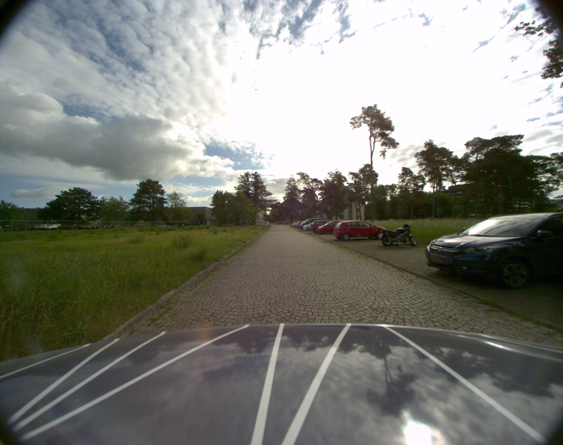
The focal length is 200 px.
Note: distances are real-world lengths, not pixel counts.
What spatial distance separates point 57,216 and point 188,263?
337ft

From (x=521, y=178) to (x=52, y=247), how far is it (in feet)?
227

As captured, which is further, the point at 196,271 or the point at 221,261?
the point at 221,261

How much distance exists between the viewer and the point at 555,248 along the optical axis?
13.7 ft

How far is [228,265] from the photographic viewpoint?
310 inches

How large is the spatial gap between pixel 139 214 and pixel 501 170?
101583mm

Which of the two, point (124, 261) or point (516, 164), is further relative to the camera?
point (516, 164)

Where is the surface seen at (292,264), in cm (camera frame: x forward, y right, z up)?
(748, 37, -150)

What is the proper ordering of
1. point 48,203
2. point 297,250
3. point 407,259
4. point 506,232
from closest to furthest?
point 506,232
point 407,259
point 297,250
point 48,203

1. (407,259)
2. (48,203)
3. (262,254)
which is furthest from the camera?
(48,203)

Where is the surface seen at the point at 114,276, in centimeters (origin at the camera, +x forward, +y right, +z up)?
(482, -411, -126)

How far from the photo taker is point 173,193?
76442 millimetres

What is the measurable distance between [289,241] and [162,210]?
257ft

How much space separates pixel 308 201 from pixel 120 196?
2883 inches

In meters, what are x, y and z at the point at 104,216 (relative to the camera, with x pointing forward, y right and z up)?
(78.42, -70.80, 3.25)

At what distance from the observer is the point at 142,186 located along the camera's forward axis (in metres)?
74.1

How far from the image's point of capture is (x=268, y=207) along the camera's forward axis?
247 ft

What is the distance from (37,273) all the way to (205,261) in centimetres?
402

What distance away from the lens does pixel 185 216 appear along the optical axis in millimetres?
79058

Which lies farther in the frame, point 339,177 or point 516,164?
point 339,177

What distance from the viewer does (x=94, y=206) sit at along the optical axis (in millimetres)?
78606

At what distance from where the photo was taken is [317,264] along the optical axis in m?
7.33

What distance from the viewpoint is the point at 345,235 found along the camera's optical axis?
14480 mm
